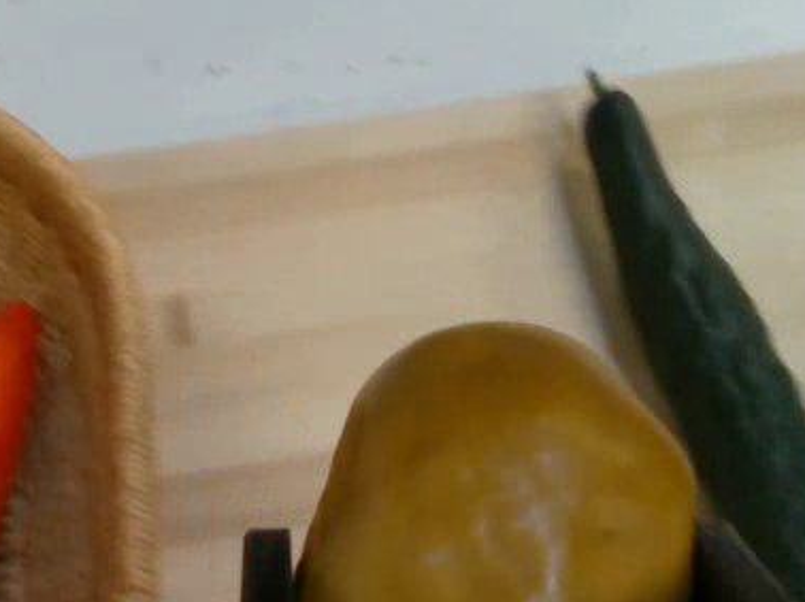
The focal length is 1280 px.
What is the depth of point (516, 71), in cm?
50.7
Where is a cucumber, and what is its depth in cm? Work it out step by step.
Location: (729, 388)
Edge pixels: (661, 385), (770, 337)
Size in pixels = √((770 − 661)² + (385 − 337)²) = 119 px
Real size ≈ 3.4 cm
Distance from the camera = focal length × real size / size in pixels = 1280 × 3.4 / 119 = 36.6 cm
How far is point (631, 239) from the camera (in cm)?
41.4
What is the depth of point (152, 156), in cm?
47.5
